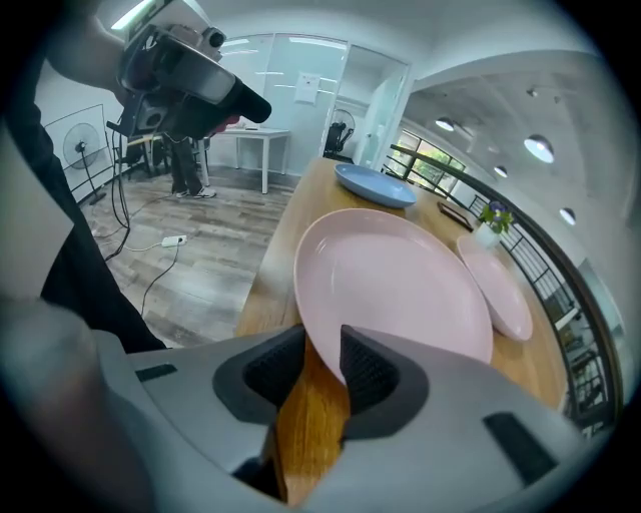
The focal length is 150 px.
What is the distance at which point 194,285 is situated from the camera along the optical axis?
0.829 meters

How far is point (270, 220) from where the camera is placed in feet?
4.855

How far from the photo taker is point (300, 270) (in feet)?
0.439

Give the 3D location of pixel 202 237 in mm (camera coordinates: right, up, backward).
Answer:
(-1047, 147, -1122)

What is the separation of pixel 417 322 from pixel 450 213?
0.536 m

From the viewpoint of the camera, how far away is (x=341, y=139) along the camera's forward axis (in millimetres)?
3796

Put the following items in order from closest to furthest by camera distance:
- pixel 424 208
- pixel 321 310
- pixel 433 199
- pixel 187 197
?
pixel 321 310 < pixel 424 208 < pixel 433 199 < pixel 187 197

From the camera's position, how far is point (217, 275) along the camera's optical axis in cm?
93.2

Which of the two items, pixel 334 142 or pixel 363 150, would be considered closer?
pixel 363 150

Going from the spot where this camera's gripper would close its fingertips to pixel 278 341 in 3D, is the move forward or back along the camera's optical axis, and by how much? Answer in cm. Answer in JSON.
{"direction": "back", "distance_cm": 2.4}

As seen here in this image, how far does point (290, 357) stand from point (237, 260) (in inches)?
45.58

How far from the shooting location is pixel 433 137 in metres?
3.501

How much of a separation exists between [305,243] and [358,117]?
17.154 ft

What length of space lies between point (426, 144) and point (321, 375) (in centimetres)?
655.2

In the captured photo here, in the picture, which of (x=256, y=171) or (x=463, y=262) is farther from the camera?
(x=256, y=171)

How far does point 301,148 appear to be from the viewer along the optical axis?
2.228 m

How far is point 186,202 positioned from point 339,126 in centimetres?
382.6

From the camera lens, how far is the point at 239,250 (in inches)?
44.38

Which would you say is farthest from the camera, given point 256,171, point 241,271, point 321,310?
point 256,171

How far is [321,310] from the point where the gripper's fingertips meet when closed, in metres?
0.024

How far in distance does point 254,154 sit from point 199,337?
279.9cm

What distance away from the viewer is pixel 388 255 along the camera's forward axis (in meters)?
0.200

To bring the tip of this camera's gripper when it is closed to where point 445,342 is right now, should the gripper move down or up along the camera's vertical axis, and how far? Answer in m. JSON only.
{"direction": "down", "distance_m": 0.036}

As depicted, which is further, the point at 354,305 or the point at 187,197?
the point at 187,197

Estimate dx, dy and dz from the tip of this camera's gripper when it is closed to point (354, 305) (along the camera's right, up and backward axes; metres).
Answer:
(0.037, 0.005, -0.032)

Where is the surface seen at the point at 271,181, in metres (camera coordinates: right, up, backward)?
(-0.798, 1.145, -2.185)

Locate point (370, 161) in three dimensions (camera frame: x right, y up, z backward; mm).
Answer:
(887, 1750, -2532)
